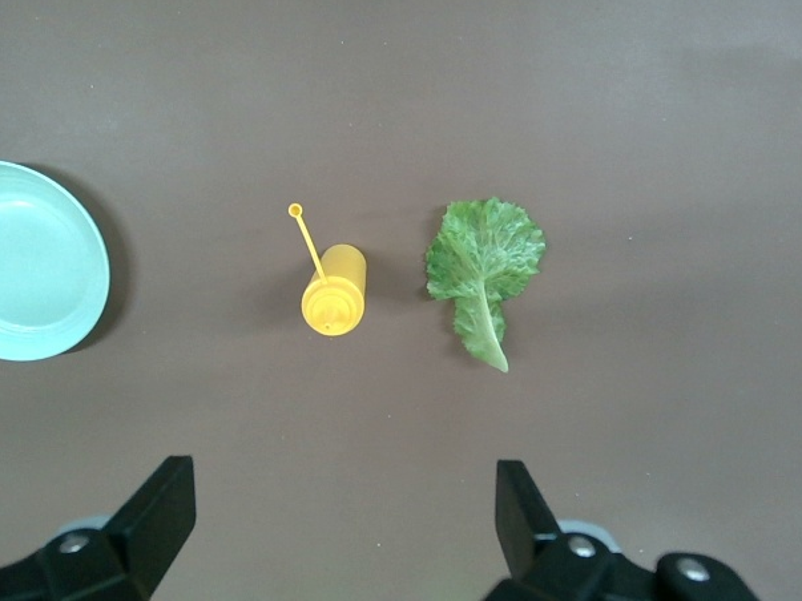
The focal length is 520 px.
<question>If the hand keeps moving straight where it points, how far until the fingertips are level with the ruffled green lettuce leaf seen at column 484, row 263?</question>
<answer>Something like 34.9 cm.</answer>
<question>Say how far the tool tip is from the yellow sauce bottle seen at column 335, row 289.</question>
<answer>Around 22.3 cm, I'd say.</answer>
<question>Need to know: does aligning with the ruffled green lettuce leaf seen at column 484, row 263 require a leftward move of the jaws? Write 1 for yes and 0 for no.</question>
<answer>0</answer>
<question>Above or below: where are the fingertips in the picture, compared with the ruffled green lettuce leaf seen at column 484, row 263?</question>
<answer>In the picture, the fingertips are below the ruffled green lettuce leaf seen at column 484, row 263.</answer>
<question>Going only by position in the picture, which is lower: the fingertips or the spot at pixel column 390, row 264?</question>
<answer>In the picture, the fingertips appear lower than the spot at pixel column 390, row 264.</answer>
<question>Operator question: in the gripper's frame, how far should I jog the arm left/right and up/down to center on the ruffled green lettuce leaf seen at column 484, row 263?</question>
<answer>It's 11.4 cm to the right and 3.9 cm up.</answer>
